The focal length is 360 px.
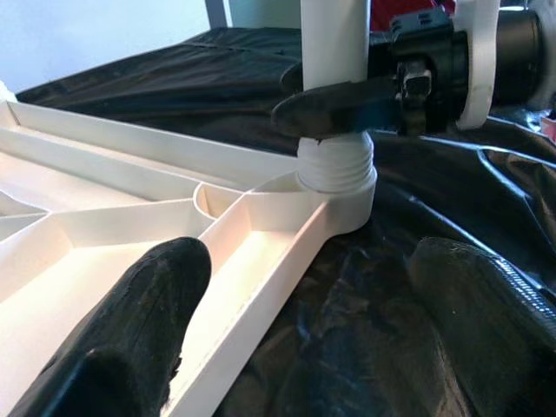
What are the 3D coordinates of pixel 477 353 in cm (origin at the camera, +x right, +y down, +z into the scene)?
(4.2, 3.0, 7.3)

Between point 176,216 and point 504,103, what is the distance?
204mm

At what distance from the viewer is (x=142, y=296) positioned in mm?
69

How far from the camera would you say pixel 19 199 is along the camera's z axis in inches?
11.74

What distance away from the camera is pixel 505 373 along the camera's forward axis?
6.6cm

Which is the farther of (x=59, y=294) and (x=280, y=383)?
(x=59, y=294)

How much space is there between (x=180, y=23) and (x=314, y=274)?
82.8 cm

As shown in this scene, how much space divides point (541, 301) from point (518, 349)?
0.034ft

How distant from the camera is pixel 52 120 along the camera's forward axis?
1.242ft

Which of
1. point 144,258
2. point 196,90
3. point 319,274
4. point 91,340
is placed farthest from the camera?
point 196,90

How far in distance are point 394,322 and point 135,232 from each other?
7.03 inches

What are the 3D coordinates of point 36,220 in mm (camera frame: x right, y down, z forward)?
(-170, 6, 242)

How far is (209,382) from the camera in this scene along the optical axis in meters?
0.145

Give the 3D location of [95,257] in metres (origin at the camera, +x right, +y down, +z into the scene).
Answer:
(-0.126, 0.032, 0.240)

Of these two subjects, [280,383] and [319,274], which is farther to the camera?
[319,274]

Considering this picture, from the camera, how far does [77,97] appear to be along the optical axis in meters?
0.521

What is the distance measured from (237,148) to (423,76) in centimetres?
15.0

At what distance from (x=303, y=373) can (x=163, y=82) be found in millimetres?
497

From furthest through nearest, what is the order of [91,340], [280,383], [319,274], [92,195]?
[92,195], [319,274], [280,383], [91,340]

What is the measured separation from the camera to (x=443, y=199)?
24.8cm

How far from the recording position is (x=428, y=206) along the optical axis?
9.61 inches

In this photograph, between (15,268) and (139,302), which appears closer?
(139,302)

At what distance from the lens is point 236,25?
0.973m
